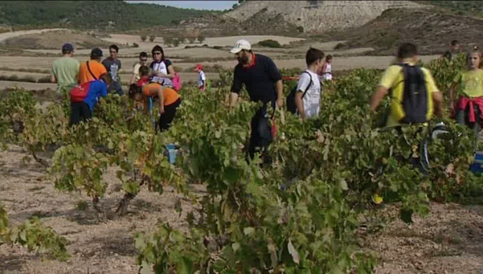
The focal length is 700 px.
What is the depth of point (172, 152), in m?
7.641
